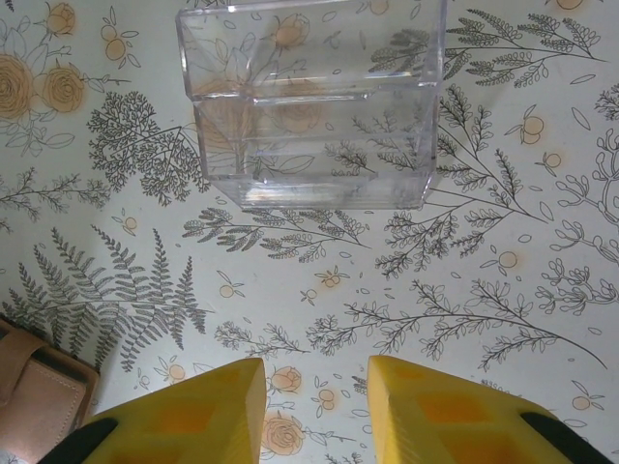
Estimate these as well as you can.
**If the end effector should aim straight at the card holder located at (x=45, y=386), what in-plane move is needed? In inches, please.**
6.8 inches left, 4.7 inches down.

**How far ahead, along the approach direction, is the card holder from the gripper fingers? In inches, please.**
4.3 inches.

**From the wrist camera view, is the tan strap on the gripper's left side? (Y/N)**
Y.

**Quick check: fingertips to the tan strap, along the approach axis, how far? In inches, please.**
4.7 inches.

